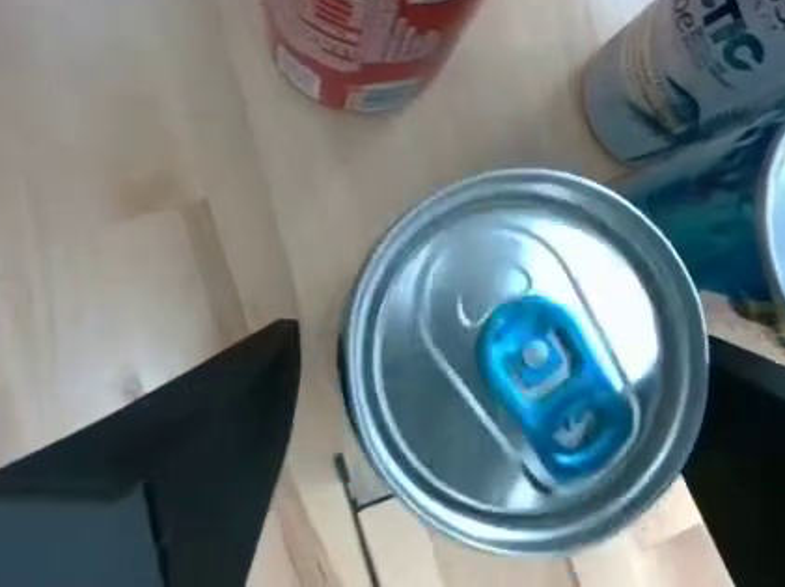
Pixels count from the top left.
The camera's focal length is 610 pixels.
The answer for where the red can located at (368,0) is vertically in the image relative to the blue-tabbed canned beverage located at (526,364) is up.
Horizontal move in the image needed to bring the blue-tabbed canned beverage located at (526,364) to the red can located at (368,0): left.
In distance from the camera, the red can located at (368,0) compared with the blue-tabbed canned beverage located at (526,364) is farther.
